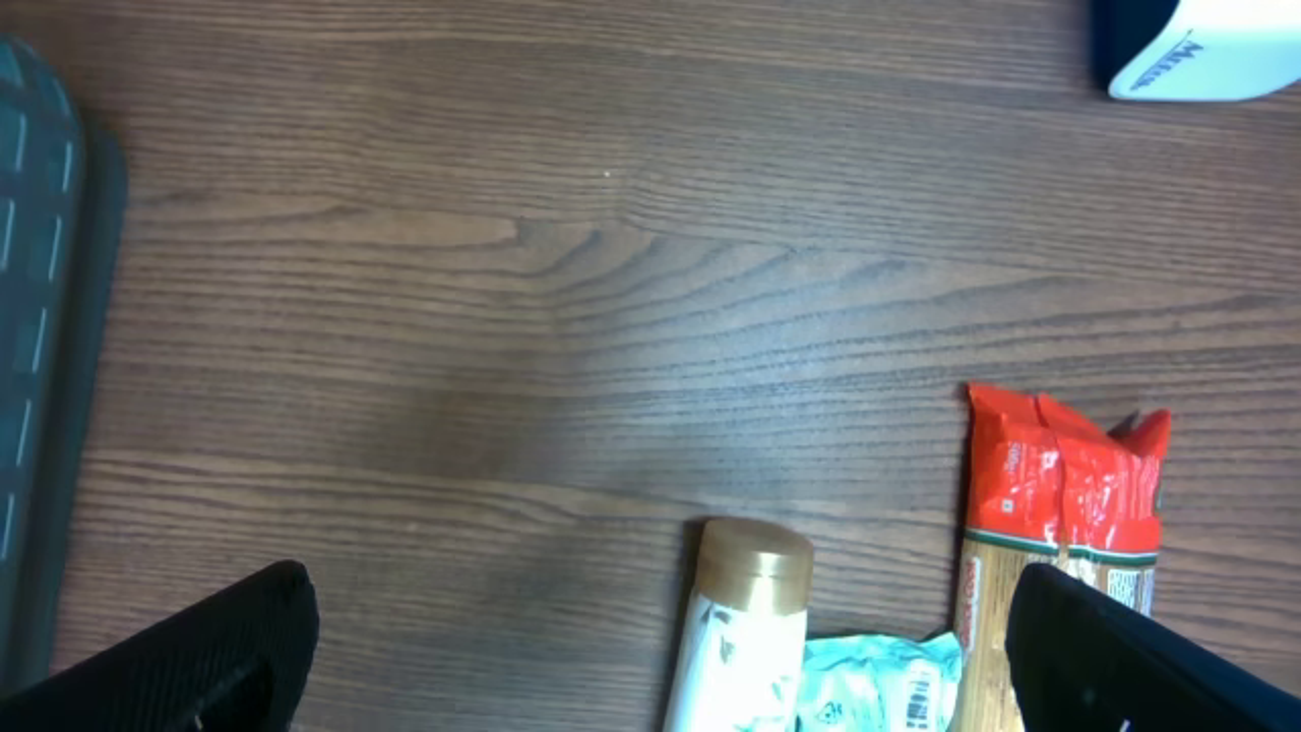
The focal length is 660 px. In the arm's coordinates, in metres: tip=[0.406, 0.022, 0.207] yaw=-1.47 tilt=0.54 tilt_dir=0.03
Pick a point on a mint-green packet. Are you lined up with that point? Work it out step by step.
Mint-green packet: at (879, 682)
Where the gripper would land: (629, 478)
Error right in the picture ≈ 0.107 m
Error up in the picture ≈ -0.084 m
Picture right, in the arm's axes = (cos(yaw), sin(yaw)) = (cos(-1.47), sin(-1.47)) = (0.101, -0.995)
Picture up, in the arm's axes = (-sin(yaw), cos(yaw)) = (0.995, 0.101)
Move = error right × picture right + error up × picture up = 0.107 × (0.101, -0.995) + (-0.084) × (0.995, 0.101) = (-0.073, -0.115) m
Target = tip + move = (0.406, 0.022) + (-0.073, -0.115) = (0.333, -0.093) m
Distance to move = √((-0.073)² + (-0.115)²) = 0.136 m
Lined up (within 0.02 m)? 0.136 ≥ 0.02, so no
